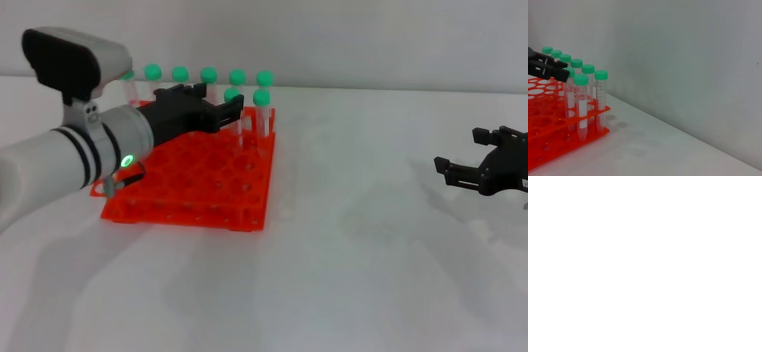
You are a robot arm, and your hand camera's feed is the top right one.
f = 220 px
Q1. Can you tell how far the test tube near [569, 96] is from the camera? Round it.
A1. Roughly 15 in.

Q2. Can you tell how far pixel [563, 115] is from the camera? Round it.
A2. Roughly 15 in.

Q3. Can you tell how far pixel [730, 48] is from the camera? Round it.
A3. Roughly 14 in.

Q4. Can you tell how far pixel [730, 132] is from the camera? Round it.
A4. Roughly 16 in.

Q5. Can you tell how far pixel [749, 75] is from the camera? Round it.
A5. Roughly 14 in.

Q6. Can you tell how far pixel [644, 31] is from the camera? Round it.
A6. Roughly 18 in.

